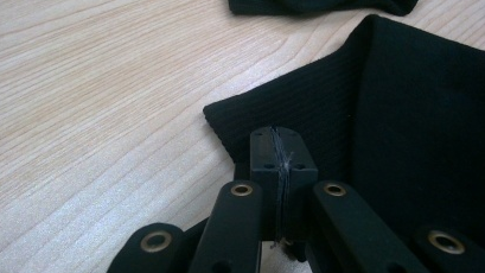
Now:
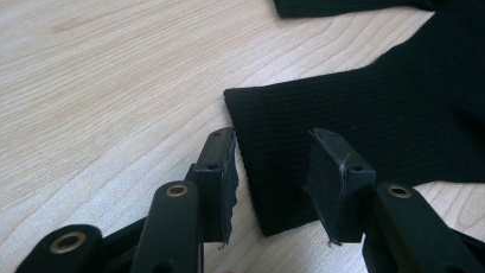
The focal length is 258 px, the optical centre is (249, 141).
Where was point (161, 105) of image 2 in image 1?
[71, 150]
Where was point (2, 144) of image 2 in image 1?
out of view
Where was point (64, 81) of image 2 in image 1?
out of view
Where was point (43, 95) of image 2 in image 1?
out of view
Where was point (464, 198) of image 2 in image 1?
hidden
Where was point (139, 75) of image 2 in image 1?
[45, 112]
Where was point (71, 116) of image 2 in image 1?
out of view
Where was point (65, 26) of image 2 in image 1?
out of view
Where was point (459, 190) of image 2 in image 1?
hidden
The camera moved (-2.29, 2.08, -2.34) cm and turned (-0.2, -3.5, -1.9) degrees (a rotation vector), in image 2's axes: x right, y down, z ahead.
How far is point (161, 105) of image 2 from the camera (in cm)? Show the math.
In image 1: (71, 150)
Lens distortion: small
Without the rotation = (71, 150) rotated by (0.2, 3.5, 1.9) degrees = (93, 143)
Shift in x = 93 - 161 = -68 px
Pixels from centre = 93 - 249 = -156 px
Depth = (focal length * move right - pixels from centre * move ahead) / shift = (258 * (-2.29) - (-156) * (-2.34)) / (-68) = (-590.82 - 365.04) / (-68) = -955.86 / (-68) = 14.1 cm
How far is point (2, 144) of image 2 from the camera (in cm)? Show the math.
In image 1: out of view, so can't triangulate
Depth by eye ≈ 12.4 cm
